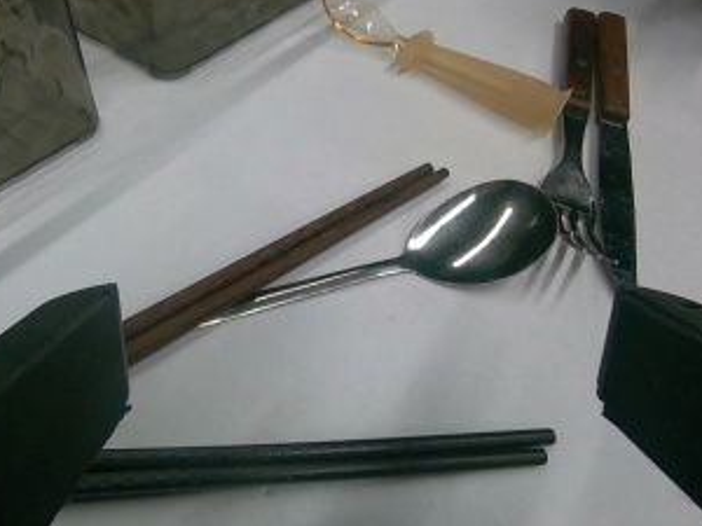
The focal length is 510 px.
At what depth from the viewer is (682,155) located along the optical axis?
24.5cm

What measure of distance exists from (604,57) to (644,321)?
0.766ft

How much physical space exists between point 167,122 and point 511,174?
14.4 cm

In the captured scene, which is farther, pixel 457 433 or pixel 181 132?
pixel 181 132

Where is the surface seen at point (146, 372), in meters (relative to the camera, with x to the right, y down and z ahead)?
(-0.058, 0.031, 0.140)

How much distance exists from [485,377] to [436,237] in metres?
0.049

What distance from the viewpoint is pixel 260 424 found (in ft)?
0.450

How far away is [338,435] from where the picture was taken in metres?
0.139

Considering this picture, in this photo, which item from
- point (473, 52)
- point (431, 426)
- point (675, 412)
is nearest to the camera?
point (675, 412)

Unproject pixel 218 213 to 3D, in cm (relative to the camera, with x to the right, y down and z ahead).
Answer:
(-4.7, -1.8, 17.9)

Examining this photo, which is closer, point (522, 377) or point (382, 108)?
point (522, 377)

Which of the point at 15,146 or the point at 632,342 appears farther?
the point at 15,146

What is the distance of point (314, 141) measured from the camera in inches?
8.30

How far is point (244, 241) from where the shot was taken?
0.174m

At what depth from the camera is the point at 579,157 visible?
222 mm

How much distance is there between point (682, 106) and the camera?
0.891 feet

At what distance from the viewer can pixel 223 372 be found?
0.473ft

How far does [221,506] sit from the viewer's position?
0.404 ft

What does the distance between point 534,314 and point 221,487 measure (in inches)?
4.48

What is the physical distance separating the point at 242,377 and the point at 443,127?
0.146m

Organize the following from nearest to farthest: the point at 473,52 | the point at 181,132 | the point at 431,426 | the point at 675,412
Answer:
the point at 675,412 < the point at 431,426 < the point at 181,132 < the point at 473,52

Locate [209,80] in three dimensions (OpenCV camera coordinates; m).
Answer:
(-0.064, -0.082, 0.225)

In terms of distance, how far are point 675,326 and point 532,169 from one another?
6.22 inches
